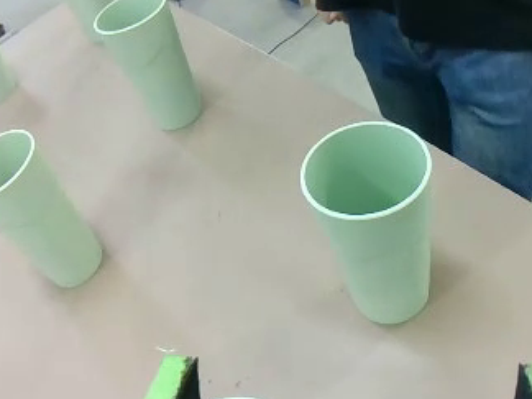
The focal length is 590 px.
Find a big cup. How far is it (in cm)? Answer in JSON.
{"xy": [137, 30], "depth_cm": 60.2}
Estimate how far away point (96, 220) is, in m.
0.651
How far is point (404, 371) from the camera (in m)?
0.461
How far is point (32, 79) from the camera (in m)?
0.908
